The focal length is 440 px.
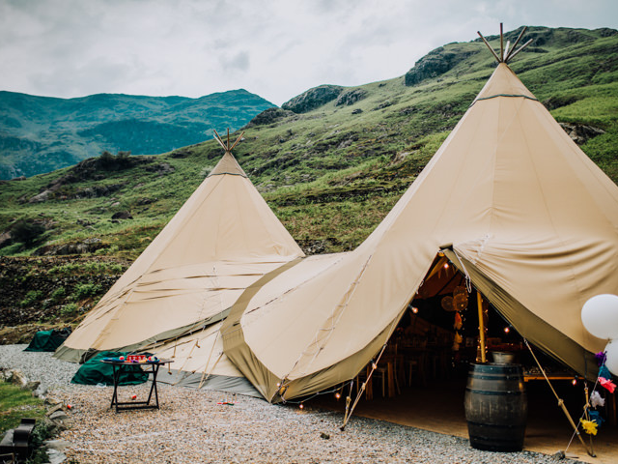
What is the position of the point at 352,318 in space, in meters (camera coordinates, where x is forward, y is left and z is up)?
(6.14, -0.61, -1.20)

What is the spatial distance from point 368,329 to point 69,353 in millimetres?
8216

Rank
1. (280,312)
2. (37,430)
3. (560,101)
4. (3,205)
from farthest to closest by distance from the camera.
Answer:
1. (3,205)
2. (560,101)
3. (280,312)
4. (37,430)

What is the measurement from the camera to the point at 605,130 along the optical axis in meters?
30.9

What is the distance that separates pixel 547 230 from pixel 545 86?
188 feet

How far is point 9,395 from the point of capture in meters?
6.45

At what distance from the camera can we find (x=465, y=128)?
24.5ft

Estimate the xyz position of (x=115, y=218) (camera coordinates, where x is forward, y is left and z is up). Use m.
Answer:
(43.36, 19.06, 1.28)

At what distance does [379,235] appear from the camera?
271 inches

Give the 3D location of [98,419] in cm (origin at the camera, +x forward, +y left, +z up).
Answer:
(558, 266, -237)

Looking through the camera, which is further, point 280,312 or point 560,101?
point 560,101

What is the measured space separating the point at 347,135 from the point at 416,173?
30465mm

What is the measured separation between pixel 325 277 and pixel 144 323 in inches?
194

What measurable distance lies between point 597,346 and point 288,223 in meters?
23.0

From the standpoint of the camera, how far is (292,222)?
1080 inches

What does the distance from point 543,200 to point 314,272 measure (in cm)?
453

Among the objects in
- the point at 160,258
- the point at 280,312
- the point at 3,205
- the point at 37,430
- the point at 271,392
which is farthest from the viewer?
the point at 3,205

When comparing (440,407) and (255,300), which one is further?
(255,300)

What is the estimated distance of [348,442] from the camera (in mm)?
4923

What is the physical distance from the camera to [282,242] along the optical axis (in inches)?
504

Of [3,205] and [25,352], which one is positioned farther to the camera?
[3,205]

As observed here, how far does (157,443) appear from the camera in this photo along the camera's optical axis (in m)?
4.76

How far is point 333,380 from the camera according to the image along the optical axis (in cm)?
573
